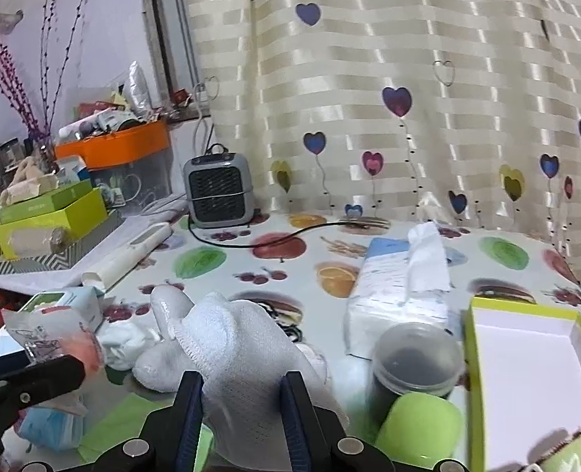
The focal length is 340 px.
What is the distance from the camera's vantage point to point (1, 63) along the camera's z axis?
697 mm

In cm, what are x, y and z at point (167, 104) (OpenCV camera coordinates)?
(-30.2, -35.2, 80.3)

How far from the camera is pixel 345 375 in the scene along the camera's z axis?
0.923ft

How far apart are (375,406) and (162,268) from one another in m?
0.379

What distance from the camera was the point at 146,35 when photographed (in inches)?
28.64

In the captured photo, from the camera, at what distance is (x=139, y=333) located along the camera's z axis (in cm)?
28.3

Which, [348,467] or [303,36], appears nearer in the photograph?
[348,467]

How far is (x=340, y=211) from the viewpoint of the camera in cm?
71.1

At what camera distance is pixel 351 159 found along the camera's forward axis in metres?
0.672

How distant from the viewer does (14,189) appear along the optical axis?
0.572 m

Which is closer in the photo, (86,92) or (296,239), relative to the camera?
(296,239)

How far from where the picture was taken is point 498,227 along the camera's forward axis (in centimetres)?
63.9

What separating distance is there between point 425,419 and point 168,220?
0.711m

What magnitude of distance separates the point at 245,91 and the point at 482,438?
26.31 inches

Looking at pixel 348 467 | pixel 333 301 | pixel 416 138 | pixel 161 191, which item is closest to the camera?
pixel 348 467

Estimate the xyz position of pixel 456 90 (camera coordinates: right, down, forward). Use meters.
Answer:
(0.324, -0.290, 0.559)

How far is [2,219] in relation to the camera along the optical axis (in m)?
0.581

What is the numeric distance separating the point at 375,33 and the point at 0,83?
1024 millimetres

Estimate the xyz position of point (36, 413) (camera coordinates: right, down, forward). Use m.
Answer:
(-0.212, 0.142, 0.198)

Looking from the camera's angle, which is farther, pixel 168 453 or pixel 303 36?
pixel 303 36

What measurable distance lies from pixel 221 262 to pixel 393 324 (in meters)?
0.300

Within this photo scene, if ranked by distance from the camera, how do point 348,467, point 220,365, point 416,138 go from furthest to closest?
1. point 416,138
2. point 220,365
3. point 348,467

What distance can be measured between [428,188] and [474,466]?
0.598 meters
